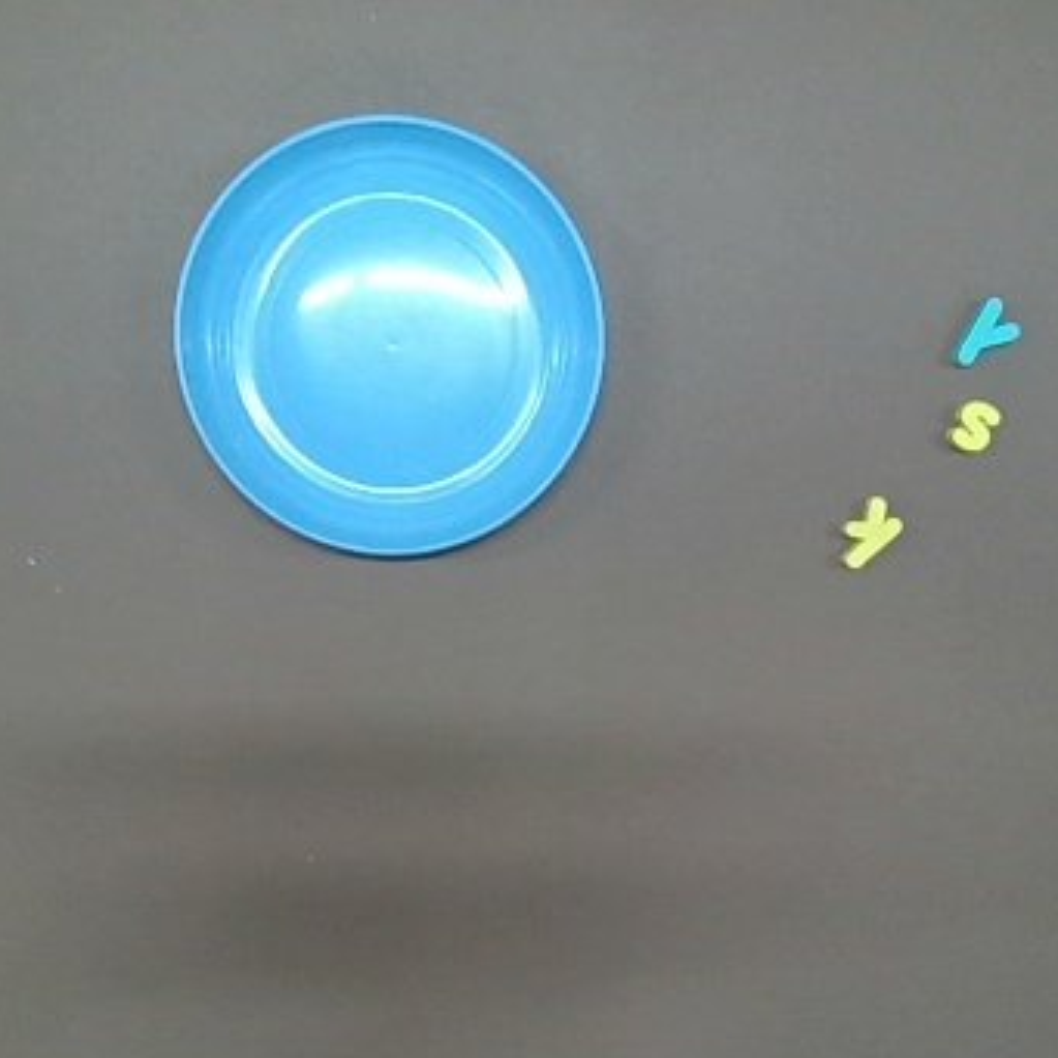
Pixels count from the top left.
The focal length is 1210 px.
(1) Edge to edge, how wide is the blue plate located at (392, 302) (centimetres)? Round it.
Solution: Approximately 20 centimetres.
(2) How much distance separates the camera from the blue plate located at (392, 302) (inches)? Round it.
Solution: Approximately 22 inches.
